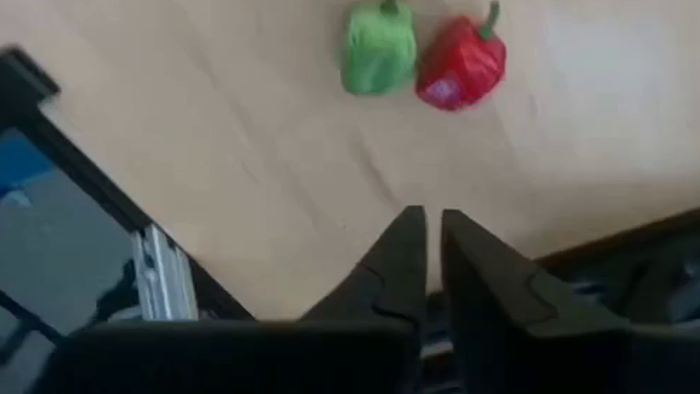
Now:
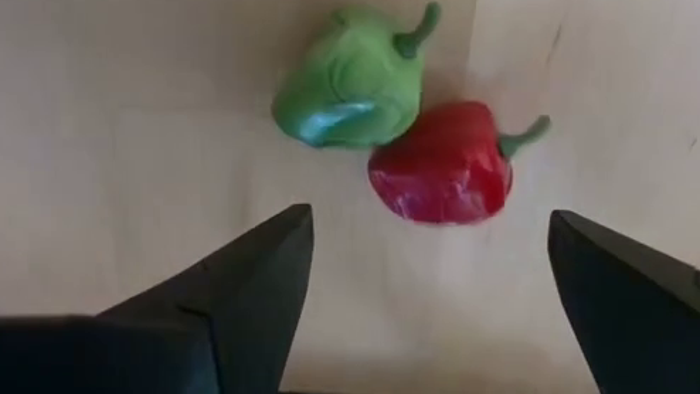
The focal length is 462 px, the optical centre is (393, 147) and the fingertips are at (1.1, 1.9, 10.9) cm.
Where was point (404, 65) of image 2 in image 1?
[393, 21]
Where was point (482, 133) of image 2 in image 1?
[462, 33]
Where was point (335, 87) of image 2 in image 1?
[362, 55]
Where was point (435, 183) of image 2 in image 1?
[455, 77]
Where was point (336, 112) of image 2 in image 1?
[370, 69]
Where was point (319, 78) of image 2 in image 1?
[352, 54]
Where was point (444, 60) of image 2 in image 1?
[425, 2]
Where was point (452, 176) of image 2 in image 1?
[461, 68]
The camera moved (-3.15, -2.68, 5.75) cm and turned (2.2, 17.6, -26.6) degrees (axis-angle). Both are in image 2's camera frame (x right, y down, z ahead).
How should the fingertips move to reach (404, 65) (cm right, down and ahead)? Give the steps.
Same point in image 1: (393, 21)
Lens distortion: small
Corrected for the turn = (393, 21) rotated by (-2.2, -17.6, 26.6) degrees = (308, 17)
Shift in x = 308 - 404 = -96 px
Pixels from centre = 308 - 393 = -85 px
Depth = (focal length * move right - pixels from centre * move ahead) / shift = (462 * (-3.15) - (-85) * 5.75) / (-96) = (-1455.3 - (-488.75)) / (-96) = -966.55 / (-96) = 10.1 cm
Right of the camera = (x - centre x) * depth / focal length = (404 - 393) * 10.1 / 462 = 0.2 cm
Down from the camera = (y - centre y) * depth / focal length = (65 - 147) * 10.1 / 462 = -1.8 cm
From the fingertips = (right, down, depth) - fingertips = (0.2, -1.8, 10.1) - (1.1, 1.9, 10.9) = (-0.9, -3.7, -0.8) cm
If I closed now, would that point be between the fingertips? no
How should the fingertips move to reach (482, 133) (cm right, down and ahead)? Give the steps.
Same point in image 1: (462, 33)
Lens distortion: small
Corrected for the turn = (462, 33) rotated by (-2.2, -17.6, 26.6) degrees = (363, 62)
Shift in x = 363 - 482 = -119 px
Pixels from centre = 363 - 393 = -30 px
Depth = (focal length * move right - pixels from centre * move ahead) / shift = (462 * (-3.15) - (-30) * 5.75) / (-119) = (-1455.3 - (-172.5)) / (-119) = -1282.8 / (-119) = 10.8 cm
Right of the camera = (x - centre x) * depth / focal length = (482 - 393) * 10.8 / 462 = 2.1 cm
Down from the camera = (y - centre y) * depth / focal length = (133 - 147) * 10.8 / 462 = -0.3 cm
From the fingertips = (right, down, depth) - fingertips = (2.1, -0.3, 10.8) - (1.1, 1.9, 10.9) = (1.0, -2.2, -0.1) cm
If I closed now, would that point be between the fingertips? no
